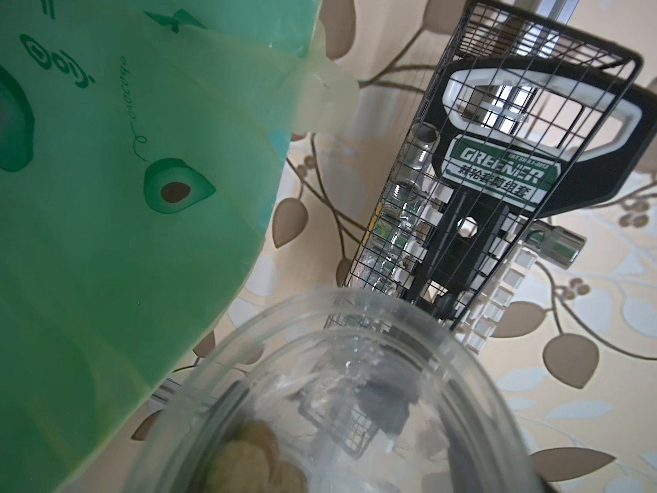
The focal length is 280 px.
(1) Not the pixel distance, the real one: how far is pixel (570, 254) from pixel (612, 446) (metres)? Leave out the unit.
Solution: 0.483
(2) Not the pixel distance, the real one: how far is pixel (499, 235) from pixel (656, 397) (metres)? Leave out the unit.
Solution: 0.433
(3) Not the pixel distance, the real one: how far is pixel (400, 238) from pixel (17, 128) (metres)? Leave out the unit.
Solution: 0.265
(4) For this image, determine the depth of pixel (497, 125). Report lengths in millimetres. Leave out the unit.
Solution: 183
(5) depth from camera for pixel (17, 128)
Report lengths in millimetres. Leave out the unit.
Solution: 181
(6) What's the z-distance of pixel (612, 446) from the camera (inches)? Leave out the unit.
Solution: 16.1
